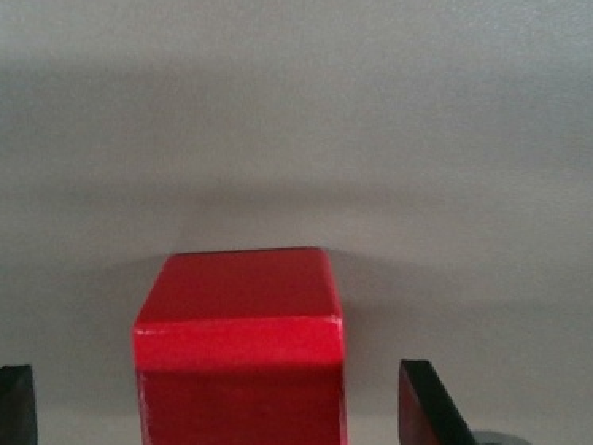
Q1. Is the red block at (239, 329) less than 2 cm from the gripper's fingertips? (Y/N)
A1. N

